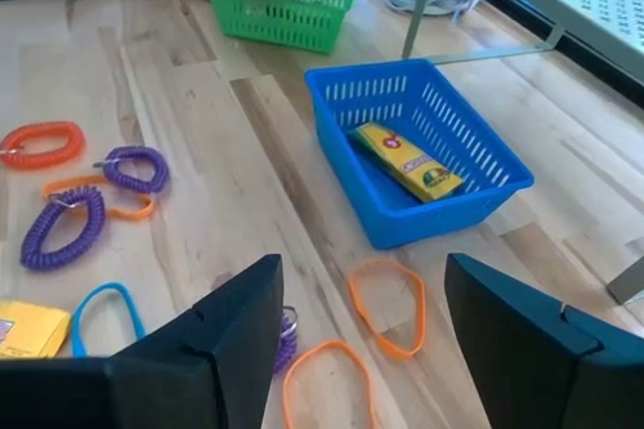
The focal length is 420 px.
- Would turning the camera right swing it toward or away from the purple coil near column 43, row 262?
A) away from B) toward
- A
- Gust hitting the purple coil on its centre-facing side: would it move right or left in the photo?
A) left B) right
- A
